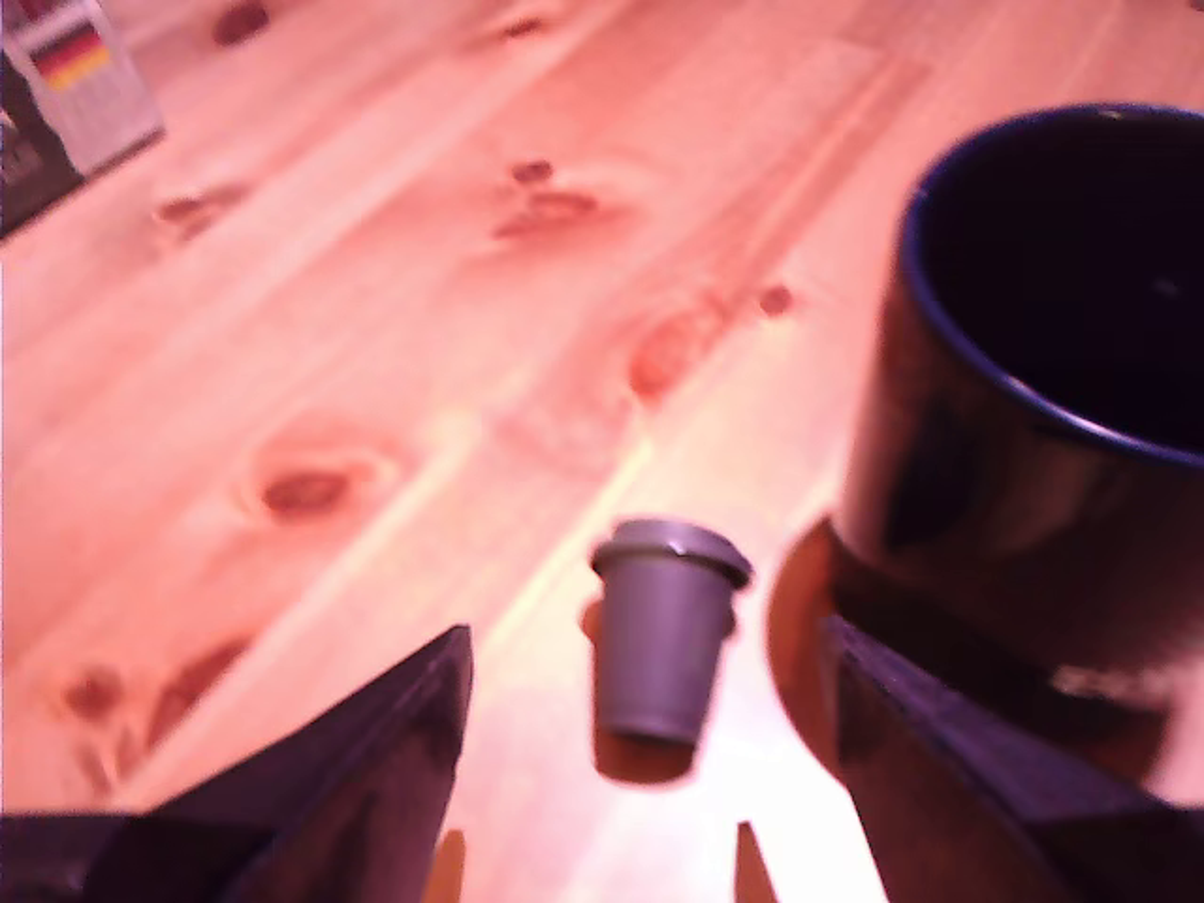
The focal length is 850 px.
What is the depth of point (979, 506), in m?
0.132
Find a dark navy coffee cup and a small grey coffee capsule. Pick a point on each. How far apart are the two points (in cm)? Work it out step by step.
Dark navy coffee cup: pixel (1054, 375), depth ≈ 19.1 cm
Small grey coffee capsule: pixel (663, 631), depth ≈ 17.3 cm
Offset across the image ≈ 10.3 cm
Depth offset = 19.1 − 17.3 = 1.8 cm
Distance = √(offset across the image² + depth offset²) = √(10.3² + 1.8²) = 10.5 cm
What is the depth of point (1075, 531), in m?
0.123
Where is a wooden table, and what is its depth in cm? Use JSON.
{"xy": [377, 318], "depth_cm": 27.1}
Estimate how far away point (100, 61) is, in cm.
31.3
